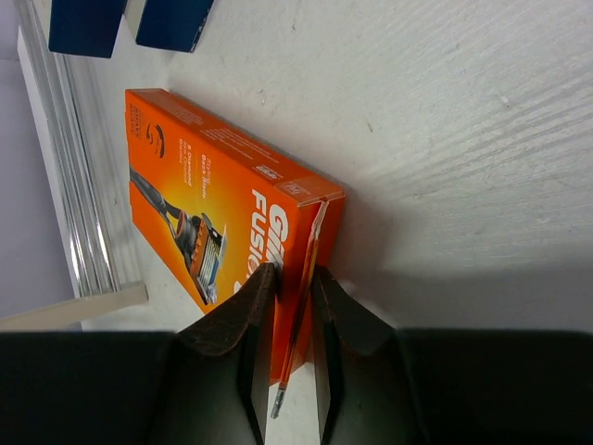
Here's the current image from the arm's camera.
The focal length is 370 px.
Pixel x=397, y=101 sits 12.3 centimetres from the camera.
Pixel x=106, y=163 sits 39.2 centimetres from the camera.
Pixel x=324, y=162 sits 15.3 centimetres from the camera.
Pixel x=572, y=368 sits 3.2 centimetres from the camera.
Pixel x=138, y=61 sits 28.3 centimetres from the camera.
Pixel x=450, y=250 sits 11.8 centimetres from the camera.
